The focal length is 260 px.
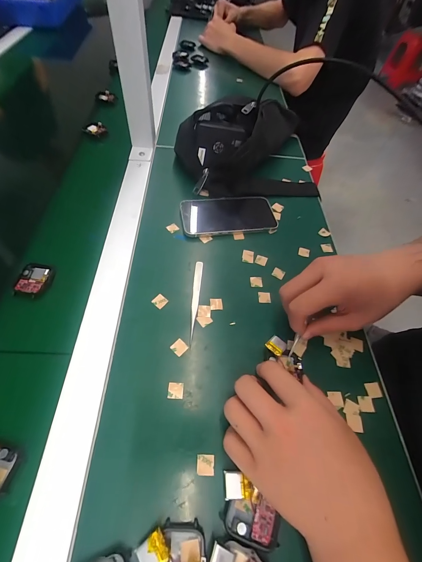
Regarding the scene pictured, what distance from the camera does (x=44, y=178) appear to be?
5.292 feet

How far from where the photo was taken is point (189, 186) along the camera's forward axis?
0.445 m

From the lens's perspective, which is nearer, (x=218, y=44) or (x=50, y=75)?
(x=218, y=44)

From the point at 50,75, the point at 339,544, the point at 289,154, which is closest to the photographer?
the point at 339,544

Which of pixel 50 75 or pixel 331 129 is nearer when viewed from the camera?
pixel 331 129

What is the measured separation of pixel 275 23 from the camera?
1.046 m

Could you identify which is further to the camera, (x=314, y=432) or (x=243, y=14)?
(x=243, y=14)

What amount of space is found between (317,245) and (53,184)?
71.35 inches

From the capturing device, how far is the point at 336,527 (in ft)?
0.564

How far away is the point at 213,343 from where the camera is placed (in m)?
0.298

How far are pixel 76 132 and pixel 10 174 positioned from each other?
0.448m

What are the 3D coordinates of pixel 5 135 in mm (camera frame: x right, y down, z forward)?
(-1059, -754, 1346)

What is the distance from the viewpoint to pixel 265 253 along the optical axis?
38.2 cm

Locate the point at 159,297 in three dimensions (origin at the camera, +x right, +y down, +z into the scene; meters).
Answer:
(-0.063, 0.021, 0.321)

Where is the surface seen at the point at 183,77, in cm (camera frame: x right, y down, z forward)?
(-7.9, -59.0, 75.7)

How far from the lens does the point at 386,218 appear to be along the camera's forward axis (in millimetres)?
1796

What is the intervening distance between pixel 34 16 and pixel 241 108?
0.885m

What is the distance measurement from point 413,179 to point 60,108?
2.209 metres

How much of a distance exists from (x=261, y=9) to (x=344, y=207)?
1.248 metres

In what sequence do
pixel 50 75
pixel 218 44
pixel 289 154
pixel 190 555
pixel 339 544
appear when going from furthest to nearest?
pixel 50 75
pixel 218 44
pixel 289 154
pixel 190 555
pixel 339 544

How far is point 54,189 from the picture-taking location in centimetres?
168.8

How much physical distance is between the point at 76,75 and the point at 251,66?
0.787 m

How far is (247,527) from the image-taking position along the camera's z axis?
8.18 inches
